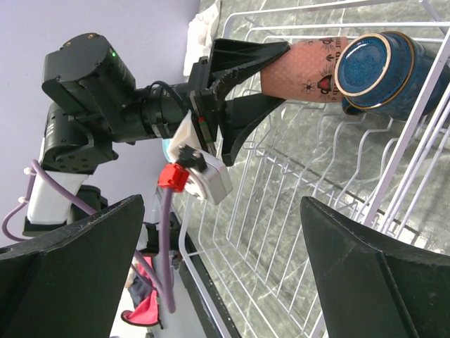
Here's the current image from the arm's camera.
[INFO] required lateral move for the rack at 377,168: Right.
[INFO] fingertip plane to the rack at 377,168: 0.12 metres.
